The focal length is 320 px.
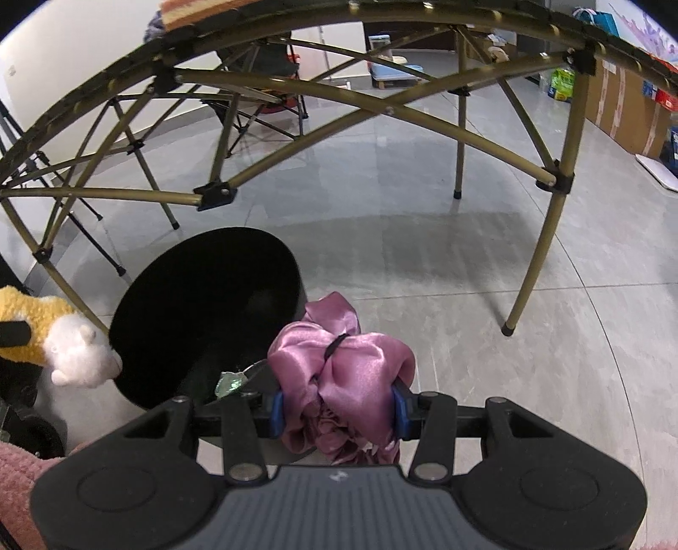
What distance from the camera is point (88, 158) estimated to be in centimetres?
44.4

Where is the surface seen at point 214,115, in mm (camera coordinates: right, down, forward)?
(-815, -1236, 1643)

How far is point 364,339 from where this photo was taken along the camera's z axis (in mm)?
128

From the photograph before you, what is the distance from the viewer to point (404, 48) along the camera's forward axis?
280.8 cm

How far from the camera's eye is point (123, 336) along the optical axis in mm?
281

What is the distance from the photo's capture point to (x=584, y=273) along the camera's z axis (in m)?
0.558

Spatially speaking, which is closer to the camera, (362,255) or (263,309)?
(263,309)

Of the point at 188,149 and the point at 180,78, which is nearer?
the point at 180,78

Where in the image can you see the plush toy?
[51,334]

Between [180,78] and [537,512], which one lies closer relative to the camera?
[537,512]

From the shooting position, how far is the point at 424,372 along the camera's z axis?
19.18 inches

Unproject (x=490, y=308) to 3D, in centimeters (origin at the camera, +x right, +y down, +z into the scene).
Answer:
(28.0, 0.3, 54.3)

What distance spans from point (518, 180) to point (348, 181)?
20.59 inches

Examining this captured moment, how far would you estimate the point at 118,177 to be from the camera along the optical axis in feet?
4.373

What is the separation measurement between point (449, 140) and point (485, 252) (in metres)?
0.610

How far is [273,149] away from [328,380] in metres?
1.193

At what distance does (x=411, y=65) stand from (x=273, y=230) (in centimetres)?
155.6

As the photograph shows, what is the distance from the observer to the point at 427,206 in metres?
0.745
